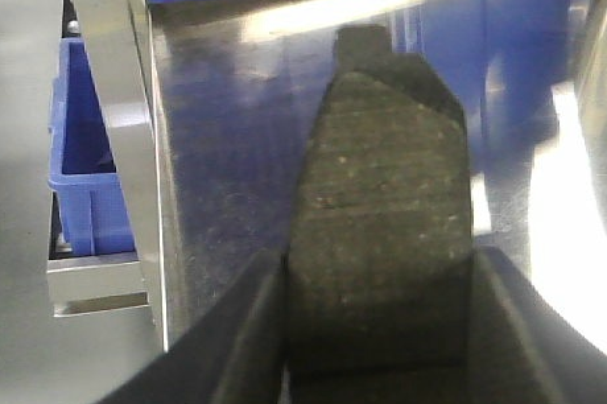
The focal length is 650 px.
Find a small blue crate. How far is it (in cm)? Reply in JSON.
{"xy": [83, 177], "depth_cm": 90.7}
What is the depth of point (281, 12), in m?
0.653
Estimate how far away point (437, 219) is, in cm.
11.3
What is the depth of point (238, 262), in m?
0.403
